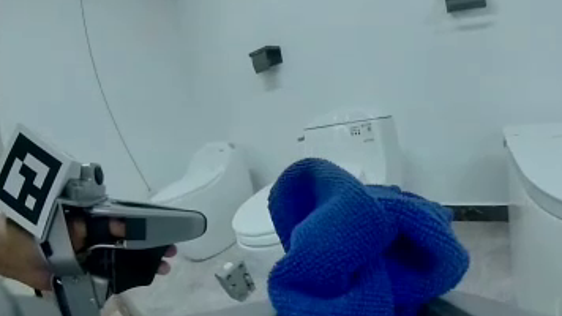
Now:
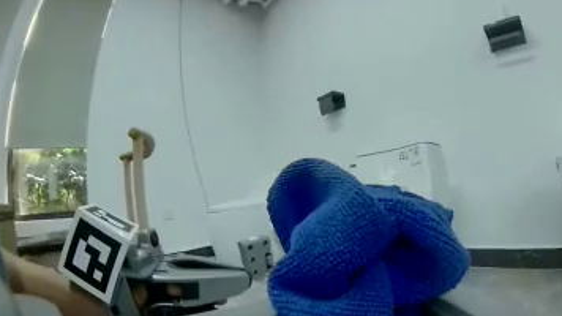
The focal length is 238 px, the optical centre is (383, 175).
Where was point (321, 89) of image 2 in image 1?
[252, 44]
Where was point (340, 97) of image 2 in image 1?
[275, 51]
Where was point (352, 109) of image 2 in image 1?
[290, 65]
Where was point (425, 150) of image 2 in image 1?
[378, 126]
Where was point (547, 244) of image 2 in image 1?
[489, 201]
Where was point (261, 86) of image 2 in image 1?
[180, 35]
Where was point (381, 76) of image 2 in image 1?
[322, 28]
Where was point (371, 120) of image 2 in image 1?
[313, 78]
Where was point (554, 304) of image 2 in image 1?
[495, 259]
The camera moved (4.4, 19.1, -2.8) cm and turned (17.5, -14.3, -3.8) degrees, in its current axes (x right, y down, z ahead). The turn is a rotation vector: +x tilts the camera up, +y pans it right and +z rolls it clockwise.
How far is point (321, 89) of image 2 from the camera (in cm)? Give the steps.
In image 1: (252, 44)
Lens distortion: too large to triangulate
Depth by eye ≈ 168.4 cm
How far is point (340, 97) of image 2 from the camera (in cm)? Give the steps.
In image 1: (275, 51)
Lens distortion: too large to triangulate
Depth by eye ≈ 153.7 cm
